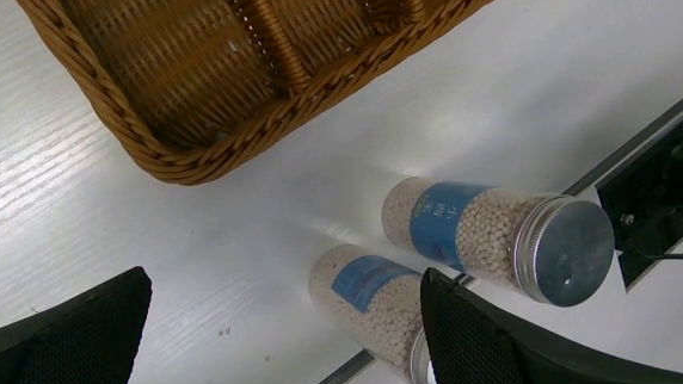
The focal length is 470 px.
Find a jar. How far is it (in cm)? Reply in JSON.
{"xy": [541, 243], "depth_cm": 23.1}
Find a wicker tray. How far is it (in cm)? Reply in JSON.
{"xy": [231, 82], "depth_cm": 30.4}
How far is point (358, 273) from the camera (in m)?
0.303
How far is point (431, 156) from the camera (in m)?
0.375
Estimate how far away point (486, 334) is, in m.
0.093
